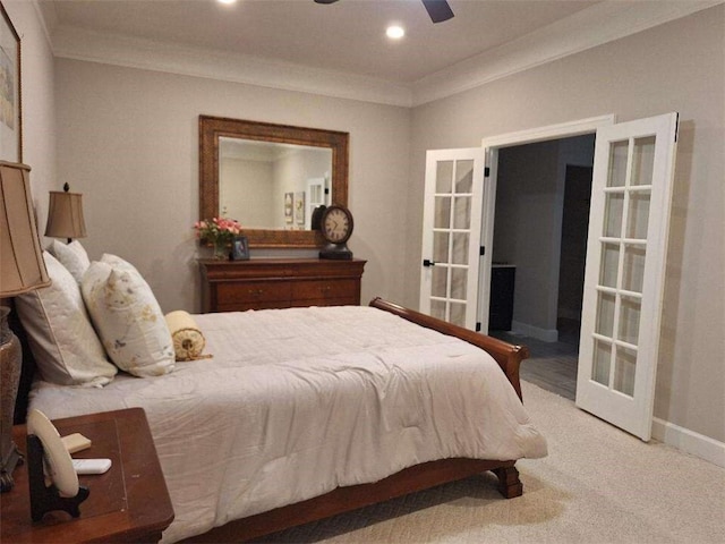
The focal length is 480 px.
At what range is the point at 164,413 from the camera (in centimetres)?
169

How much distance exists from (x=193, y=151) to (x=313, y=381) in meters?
3.25

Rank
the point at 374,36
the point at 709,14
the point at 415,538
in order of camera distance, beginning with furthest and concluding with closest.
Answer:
1. the point at 374,36
2. the point at 709,14
3. the point at 415,538

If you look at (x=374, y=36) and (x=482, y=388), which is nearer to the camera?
(x=482, y=388)

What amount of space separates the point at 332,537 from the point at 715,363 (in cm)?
238

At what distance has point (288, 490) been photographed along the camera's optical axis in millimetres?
1818

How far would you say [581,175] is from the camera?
268 inches

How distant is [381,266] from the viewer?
5488 millimetres

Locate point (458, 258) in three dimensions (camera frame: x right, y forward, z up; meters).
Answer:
(0.91, 4.61, 0.12)

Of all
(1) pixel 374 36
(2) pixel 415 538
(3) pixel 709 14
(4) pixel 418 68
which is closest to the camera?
(2) pixel 415 538

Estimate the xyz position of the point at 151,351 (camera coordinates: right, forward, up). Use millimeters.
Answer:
(-833, 1905, -315)

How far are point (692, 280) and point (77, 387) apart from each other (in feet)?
10.6

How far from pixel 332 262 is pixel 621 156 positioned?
2612 mm

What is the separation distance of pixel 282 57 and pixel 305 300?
2.28 metres

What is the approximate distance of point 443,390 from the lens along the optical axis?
2145 millimetres

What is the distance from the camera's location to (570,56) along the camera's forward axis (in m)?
3.62

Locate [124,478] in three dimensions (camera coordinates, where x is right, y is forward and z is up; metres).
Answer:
(-0.55, 1.11, -0.48)

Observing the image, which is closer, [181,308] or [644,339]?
[644,339]

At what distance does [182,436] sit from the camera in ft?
5.56

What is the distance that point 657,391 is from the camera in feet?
10.2

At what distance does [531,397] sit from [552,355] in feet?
4.52

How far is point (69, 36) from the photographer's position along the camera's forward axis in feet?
12.8

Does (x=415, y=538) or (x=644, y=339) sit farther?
(x=644, y=339)
